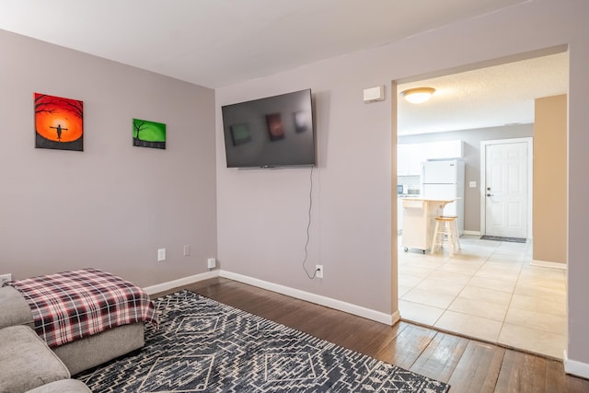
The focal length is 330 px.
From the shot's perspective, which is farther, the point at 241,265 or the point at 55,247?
the point at 241,265

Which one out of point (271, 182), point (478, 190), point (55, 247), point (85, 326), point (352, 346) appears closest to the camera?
point (85, 326)

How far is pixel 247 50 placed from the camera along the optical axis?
2.84 m

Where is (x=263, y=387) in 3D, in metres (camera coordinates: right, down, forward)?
(-0.18, 1.08, 1.87)

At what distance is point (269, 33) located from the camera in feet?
8.28

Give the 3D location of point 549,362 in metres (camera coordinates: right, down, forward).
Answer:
(1.64, 1.06, 2.11)

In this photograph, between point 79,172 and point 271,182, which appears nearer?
point 79,172

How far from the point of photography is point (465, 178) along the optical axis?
23.6ft

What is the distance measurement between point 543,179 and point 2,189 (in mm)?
5997

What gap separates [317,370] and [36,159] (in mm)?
2696

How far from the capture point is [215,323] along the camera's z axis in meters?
2.70

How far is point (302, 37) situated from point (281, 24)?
259mm

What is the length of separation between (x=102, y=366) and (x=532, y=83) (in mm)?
4836

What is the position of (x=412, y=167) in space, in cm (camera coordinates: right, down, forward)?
(276, -69, 768)

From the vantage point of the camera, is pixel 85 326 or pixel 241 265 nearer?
pixel 85 326

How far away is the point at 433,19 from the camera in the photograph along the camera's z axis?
2.29 m

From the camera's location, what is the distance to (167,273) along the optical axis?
3586 mm

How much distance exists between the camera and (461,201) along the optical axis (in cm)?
707

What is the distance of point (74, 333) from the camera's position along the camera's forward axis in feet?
6.21

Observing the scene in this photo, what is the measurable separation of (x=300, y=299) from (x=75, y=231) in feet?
7.06

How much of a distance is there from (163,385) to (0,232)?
1800mm

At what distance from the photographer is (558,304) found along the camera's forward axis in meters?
3.10

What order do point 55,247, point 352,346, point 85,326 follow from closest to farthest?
point 85,326
point 352,346
point 55,247
